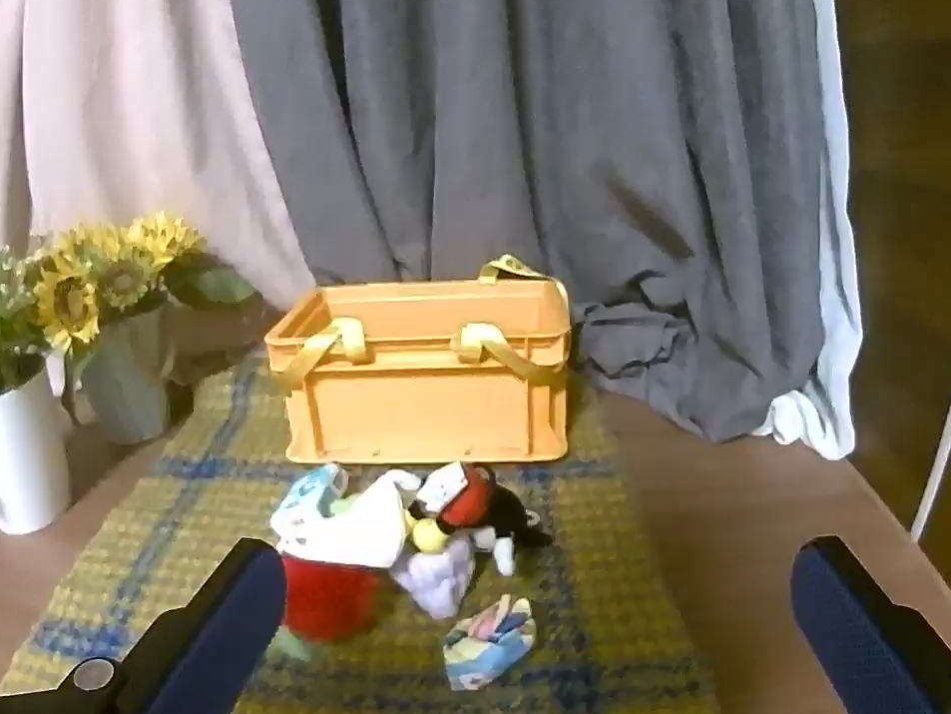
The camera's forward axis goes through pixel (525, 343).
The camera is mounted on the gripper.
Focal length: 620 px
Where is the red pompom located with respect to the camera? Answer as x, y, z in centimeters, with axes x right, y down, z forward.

(-13.3, 15.7, 36.0)

